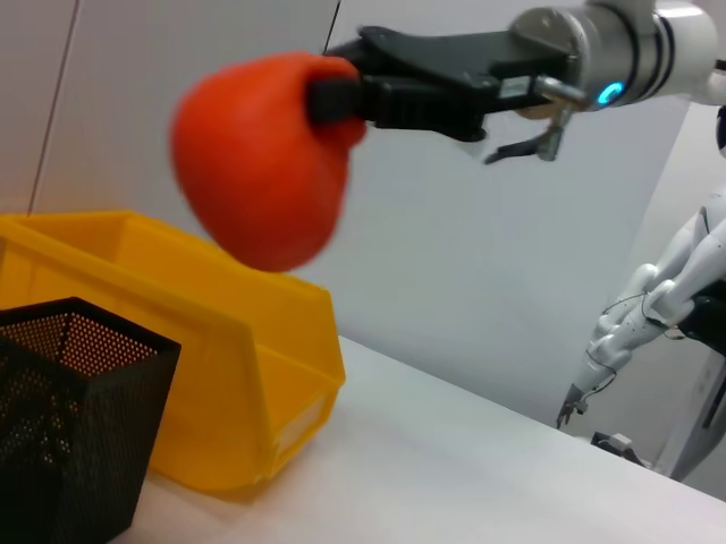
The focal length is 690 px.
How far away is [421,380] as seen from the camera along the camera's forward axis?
77.3 cm

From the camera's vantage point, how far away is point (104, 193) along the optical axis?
0.54m

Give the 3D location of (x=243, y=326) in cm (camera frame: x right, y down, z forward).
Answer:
(-6.4, 3.0, 39.4)

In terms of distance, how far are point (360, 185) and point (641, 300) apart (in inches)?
51.05

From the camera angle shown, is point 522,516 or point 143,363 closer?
point 143,363

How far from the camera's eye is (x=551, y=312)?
0.80m

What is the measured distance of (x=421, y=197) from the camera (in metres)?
0.81

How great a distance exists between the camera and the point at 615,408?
2.42 m

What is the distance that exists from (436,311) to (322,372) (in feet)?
1.07

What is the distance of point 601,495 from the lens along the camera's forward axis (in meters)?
0.63

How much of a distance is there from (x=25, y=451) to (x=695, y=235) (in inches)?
79.87

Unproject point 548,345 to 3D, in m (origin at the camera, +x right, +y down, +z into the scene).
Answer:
(0.224, 0.081, 0.801)

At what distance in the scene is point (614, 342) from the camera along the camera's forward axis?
1.87 m

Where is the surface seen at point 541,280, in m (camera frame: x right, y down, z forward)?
(0.214, 0.007, 0.794)

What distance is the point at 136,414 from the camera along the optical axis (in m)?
0.34

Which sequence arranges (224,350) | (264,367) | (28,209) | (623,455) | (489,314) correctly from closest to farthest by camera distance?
(224,350), (28,209), (264,367), (489,314), (623,455)

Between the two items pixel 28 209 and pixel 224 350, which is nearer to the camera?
pixel 224 350

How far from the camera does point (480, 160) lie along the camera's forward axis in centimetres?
79.3

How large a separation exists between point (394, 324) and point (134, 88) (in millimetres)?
434

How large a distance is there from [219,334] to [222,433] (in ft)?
0.20

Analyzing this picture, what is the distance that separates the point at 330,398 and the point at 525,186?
39.3 cm

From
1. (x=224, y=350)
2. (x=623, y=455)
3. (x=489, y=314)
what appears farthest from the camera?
(x=623, y=455)

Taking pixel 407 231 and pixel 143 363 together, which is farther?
pixel 407 231
